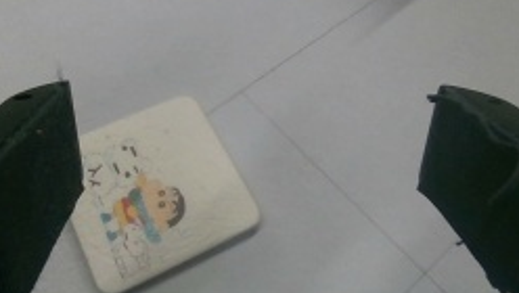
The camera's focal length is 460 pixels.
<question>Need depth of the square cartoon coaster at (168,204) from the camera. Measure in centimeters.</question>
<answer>15.0</answer>
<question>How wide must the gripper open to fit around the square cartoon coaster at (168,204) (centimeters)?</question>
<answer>5.6</answer>
